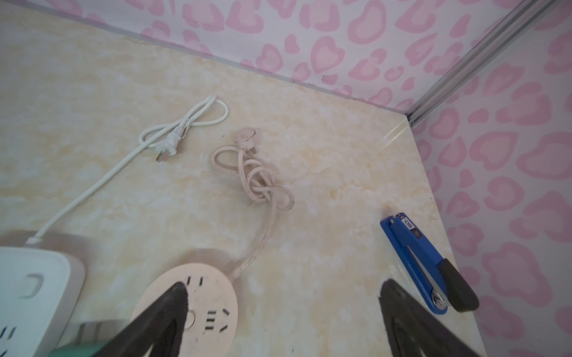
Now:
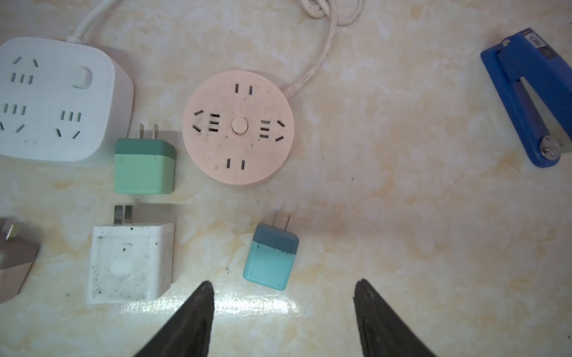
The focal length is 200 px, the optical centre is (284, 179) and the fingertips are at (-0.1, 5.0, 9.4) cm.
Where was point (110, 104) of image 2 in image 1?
[52, 313]
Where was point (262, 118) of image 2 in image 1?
[209, 309]
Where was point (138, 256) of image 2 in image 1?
out of view
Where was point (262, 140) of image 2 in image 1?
[207, 333]
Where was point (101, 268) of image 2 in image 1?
out of view
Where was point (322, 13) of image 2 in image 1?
[265, 199]
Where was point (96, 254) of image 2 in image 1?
out of view
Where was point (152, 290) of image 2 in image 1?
out of view
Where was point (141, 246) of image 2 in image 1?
out of view
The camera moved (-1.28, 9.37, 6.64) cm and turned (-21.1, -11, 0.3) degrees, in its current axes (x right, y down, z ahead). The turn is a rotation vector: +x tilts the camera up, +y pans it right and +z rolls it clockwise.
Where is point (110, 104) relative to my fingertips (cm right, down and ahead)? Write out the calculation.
Match in image 1: (52, 313)
Lens distortion: small, but non-square pixels can throw off triangulation
Depth ≈ 17.2 cm
Right of the camera ≈ -15.0 cm
Down from the camera ≈ -6.0 cm
From the fingertips = (right, down, depth) - fingertips = (-15.0, -6.0, 17.2) - (-0.1, 5.0, 9.4) = (-14.9, -11.0, 7.8) cm
Between the fingers? no
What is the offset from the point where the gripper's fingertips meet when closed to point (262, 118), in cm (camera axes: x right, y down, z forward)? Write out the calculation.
Match in image 1: (209, 309)
Lens distortion: small, but non-square pixels can throw off triangulation
Depth ≈ 18.4 cm
Right of the camera ≈ -2.0 cm
Down from the camera ≈ -5.2 cm
From the fingertips = (right, down, depth) - fingertips = (-2.0, -5.2, 18.4) - (-0.1, 5.0, 9.4) = (-1.9, -10.2, 9.0) cm
Between the fingers? no
